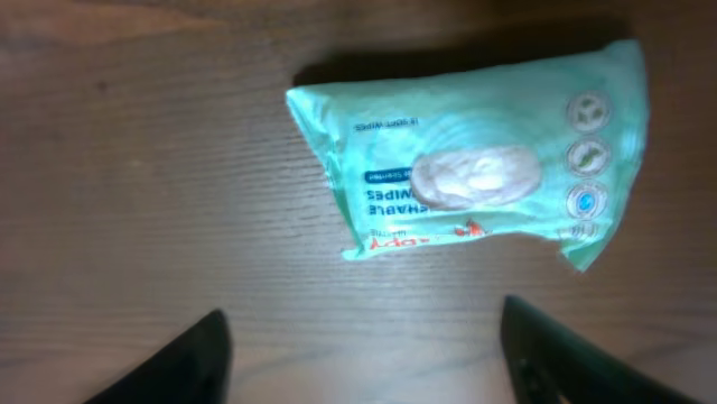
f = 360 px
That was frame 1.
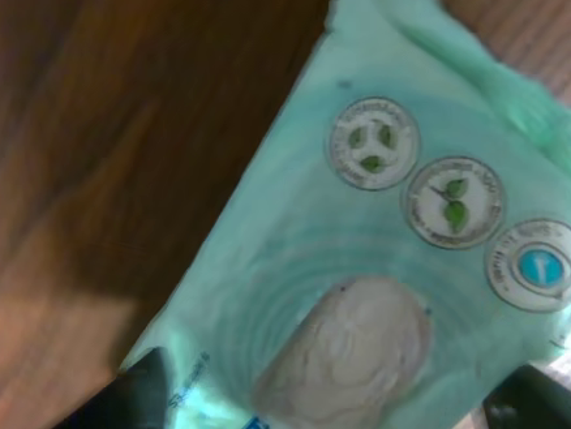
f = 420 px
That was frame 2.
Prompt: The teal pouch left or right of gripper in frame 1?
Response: right

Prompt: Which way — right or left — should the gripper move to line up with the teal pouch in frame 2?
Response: right

